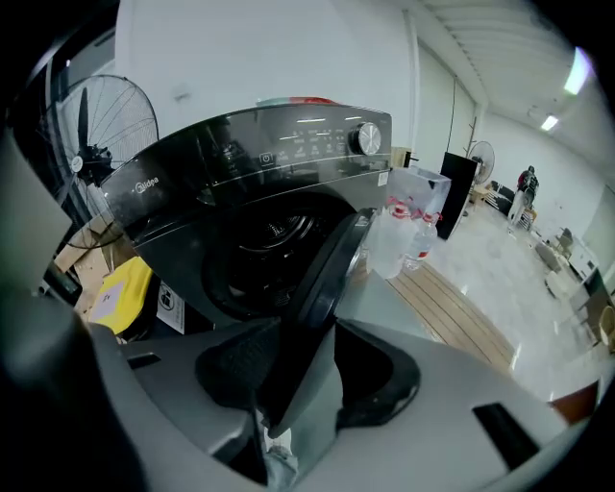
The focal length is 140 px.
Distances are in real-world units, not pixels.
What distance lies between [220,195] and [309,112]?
18.6cm

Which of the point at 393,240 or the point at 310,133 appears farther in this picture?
the point at 393,240

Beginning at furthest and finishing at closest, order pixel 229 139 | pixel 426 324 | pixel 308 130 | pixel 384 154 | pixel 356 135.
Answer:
pixel 426 324, pixel 384 154, pixel 356 135, pixel 308 130, pixel 229 139

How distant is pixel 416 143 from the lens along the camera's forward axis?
4.186 feet

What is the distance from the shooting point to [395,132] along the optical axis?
1030 mm

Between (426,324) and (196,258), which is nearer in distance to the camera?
(196,258)

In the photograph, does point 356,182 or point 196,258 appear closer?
point 196,258

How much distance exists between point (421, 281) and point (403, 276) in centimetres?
16.9

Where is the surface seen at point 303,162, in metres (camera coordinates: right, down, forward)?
(-0.007, -0.138, 0.215)

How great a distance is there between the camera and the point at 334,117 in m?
0.191

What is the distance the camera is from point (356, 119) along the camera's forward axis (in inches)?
8.08

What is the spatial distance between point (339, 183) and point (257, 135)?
169 millimetres

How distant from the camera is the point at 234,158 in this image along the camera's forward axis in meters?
0.172

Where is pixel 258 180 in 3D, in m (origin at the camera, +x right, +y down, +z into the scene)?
(-0.074, -0.104, 0.204)

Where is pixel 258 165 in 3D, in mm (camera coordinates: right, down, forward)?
(-73, -121, 191)

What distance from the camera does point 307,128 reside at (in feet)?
0.613

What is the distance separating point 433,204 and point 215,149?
157.5 cm

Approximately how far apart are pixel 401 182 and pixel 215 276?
1.538 metres

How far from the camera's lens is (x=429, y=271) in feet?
3.471

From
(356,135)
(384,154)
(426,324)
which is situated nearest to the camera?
(356,135)

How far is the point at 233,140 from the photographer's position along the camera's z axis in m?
0.159

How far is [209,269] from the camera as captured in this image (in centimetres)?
25.9

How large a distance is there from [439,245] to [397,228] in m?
1.320
